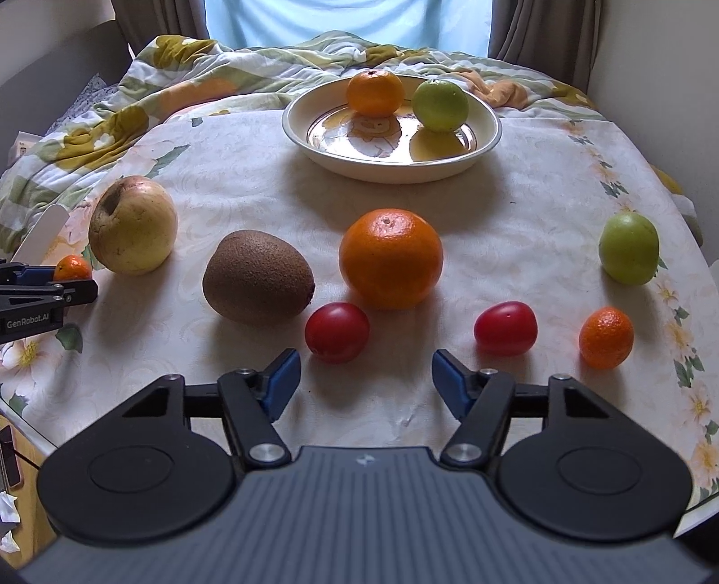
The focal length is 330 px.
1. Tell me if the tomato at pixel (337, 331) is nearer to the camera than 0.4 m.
yes
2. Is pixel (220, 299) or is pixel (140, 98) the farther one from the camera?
Of pixel (220, 299) and pixel (140, 98), the more remote from the camera is pixel (140, 98).
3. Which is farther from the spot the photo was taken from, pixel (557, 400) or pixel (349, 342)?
In terms of distance to the camera, between pixel (557, 400) and pixel (349, 342) the larger belongs to pixel (349, 342).
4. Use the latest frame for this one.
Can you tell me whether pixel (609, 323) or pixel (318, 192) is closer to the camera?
Pixel (609, 323) and pixel (318, 192) differ in depth, and the closer of them is pixel (609, 323).
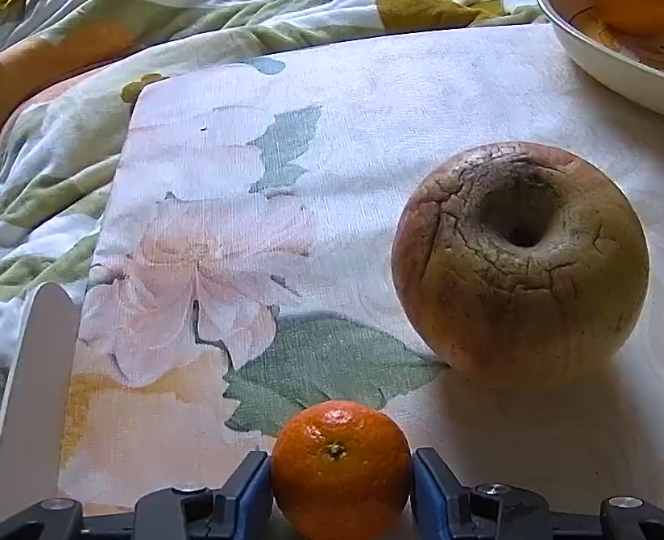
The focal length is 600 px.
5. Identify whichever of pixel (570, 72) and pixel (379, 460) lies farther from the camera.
Looking at pixel (570, 72) and pixel (379, 460), the one further back is pixel (570, 72).
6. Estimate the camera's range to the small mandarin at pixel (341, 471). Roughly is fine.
Looking through the camera, the small mandarin at pixel (341, 471) is about 0.13 m away.
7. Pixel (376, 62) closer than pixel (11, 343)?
yes
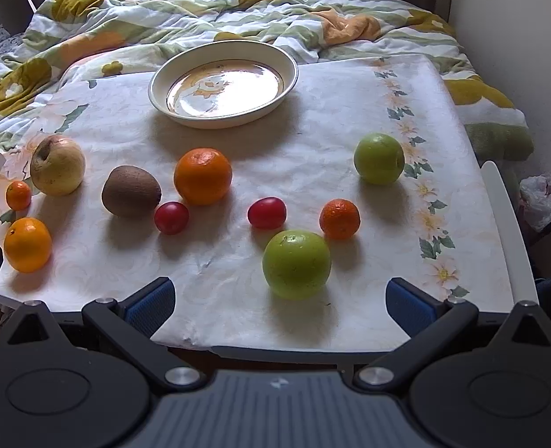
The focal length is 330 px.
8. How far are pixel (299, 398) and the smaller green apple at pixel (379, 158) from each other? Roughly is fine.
The real-world distance between pixel (299, 398) and the smaller green apple at pixel (379, 158) is approximately 0.27 m.
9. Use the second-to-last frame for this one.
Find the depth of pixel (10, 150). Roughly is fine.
The estimated depth of pixel (10, 150) from the camera is 0.66 m.
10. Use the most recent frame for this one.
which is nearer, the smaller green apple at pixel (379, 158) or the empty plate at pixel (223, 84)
Comparing the smaller green apple at pixel (379, 158) and the empty plate at pixel (223, 84), the smaller distance from the camera belongs to the smaller green apple.
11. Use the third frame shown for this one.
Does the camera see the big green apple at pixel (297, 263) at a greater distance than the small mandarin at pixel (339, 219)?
no
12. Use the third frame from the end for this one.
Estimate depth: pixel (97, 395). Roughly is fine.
The camera is separated from pixel (97, 395) by 0.15 m.
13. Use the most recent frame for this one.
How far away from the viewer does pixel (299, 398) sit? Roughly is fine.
Pixel (299, 398) has a depth from the camera of 0.05 m.
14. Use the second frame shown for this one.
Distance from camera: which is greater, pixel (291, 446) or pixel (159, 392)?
Comparing how far pixel (291, 446) and pixel (159, 392) are from the camera, the farther is pixel (159, 392).
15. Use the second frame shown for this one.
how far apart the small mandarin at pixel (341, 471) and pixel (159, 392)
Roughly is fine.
Straight-line distance, the small mandarin at pixel (341, 471) to pixel (159, 392): 0.08 m.
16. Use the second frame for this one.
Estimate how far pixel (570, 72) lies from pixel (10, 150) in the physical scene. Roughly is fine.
The straight-line distance between pixel (10, 150) and pixel (570, 72) is 0.64 m.
